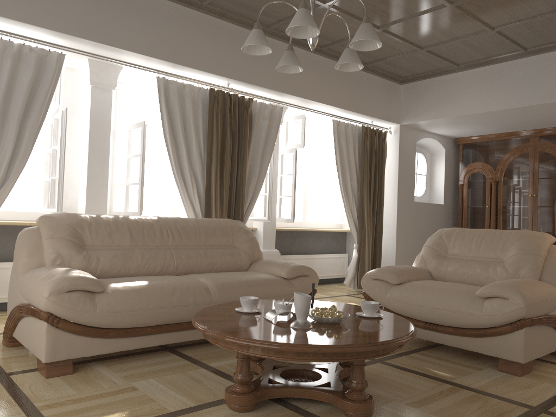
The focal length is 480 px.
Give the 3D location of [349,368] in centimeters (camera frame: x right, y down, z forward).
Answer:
(40, 90, 272)

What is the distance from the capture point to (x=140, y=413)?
2.19 meters

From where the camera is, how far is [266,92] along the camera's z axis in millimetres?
5272

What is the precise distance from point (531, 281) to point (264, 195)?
3.26 m

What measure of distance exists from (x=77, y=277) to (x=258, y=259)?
1795mm

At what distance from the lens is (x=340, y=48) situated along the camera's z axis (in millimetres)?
5534

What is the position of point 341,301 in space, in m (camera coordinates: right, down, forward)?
(0.72, 1.07, 5.51)

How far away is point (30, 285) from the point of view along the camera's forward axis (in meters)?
2.81

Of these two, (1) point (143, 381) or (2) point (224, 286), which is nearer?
(1) point (143, 381)

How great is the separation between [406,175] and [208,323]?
510 cm

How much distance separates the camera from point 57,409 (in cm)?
220

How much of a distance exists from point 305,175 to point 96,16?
12.1 ft

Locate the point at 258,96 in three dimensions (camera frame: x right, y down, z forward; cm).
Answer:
(-21, -121, 519)

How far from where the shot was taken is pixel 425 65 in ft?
19.7

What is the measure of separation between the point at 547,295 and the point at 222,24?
12.1 ft

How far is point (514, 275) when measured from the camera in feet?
11.5

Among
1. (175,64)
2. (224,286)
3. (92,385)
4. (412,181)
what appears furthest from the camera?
(412,181)

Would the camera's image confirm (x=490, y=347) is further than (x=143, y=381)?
Yes

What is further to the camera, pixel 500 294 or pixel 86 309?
pixel 500 294

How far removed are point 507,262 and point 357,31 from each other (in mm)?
2171

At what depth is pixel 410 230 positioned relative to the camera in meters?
6.90

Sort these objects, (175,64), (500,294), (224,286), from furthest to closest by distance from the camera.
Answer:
(175,64)
(224,286)
(500,294)

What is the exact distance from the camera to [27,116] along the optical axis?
3812 millimetres
